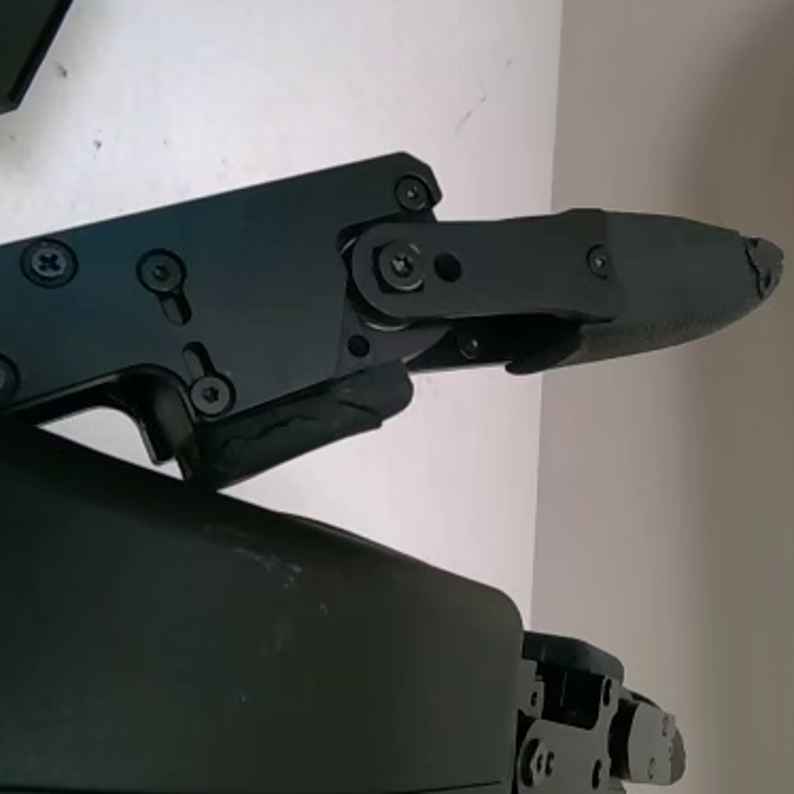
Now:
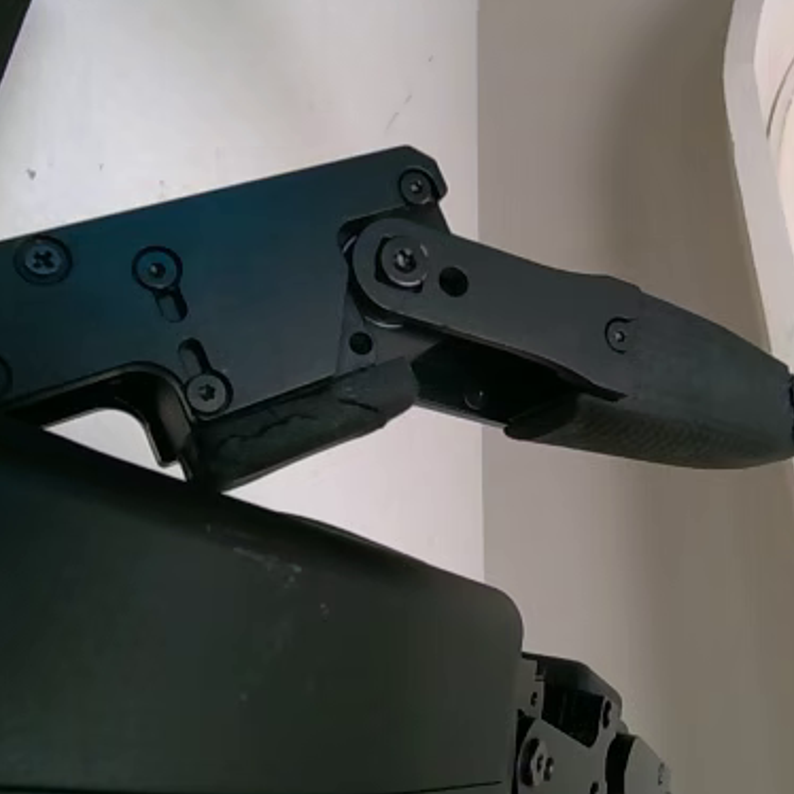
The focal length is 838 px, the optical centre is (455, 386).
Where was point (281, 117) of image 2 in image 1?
[349, 109]
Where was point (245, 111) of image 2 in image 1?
[312, 101]
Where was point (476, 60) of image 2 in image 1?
[561, 67]
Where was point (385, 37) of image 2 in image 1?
[464, 39]
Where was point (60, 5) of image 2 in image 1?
out of view
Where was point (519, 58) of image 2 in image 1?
[604, 66]
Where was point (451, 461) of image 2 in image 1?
[506, 460]
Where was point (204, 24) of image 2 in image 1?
[277, 16]
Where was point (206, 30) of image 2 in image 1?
[279, 22]
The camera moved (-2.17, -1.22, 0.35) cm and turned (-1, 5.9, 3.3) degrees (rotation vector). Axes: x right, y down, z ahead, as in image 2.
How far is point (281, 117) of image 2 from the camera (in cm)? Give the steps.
Same point in image 1: (349, 109)
Lens distortion: small
With the camera's turn undone = (349, 109) rotated by (1, -5.9, -3.3) degrees = (242, 96)
Parallax in x = 242 - 281 = -39 px
Pixels from centre = 242 - 455 = -213 px
Depth = (focal length * move right - pixels from centre * move ahead) / parallax = (838 * (-2.17) - (-213) * 0.35) / (-39) = (-1818.46 - (-74.55)) / (-39) = -1743.91 / (-39) = 44.7 cm
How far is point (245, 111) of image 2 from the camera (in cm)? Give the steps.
Same point in image 1: (312, 101)
Lens distortion: small
With the camera's turn undone = (312, 101) rotated by (1, -5.9, -3.3) degrees = (203, 89)
Parallax in x = 203 - 245 = -42 px
Pixels from centre = 203 - 455 = -252 px
Depth = (focal length * move right - pixels from centre * move ahead) / parallax = (838 * (-2.17) - (-252) * 0.35) / (-42) = (-1818.46 - (-88.2)) / (-42) = -1730.26 / (-42) = 41.2 cm
